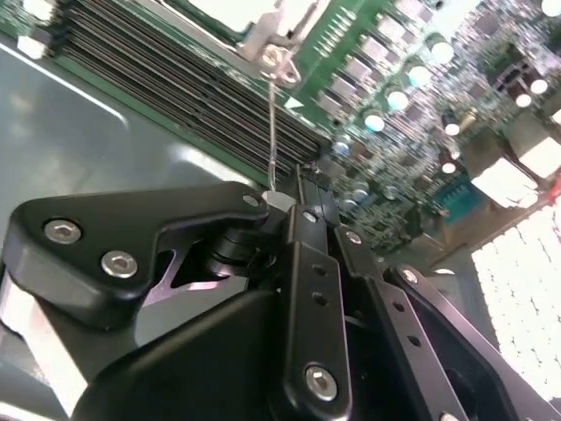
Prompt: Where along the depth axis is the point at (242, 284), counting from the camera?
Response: 117 millimetres

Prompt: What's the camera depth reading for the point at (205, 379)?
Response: 64 millimetres

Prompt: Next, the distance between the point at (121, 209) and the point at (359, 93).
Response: 134 millimetres

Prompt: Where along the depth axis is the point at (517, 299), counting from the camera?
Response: 160 millimetres

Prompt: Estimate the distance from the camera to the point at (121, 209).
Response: 87 millimetres

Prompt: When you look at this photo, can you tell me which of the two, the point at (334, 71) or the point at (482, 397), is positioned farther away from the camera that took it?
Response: the point at (334, 71)

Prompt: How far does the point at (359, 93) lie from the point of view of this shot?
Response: 186 millimetres

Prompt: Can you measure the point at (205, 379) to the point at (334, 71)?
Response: 153 millimetres

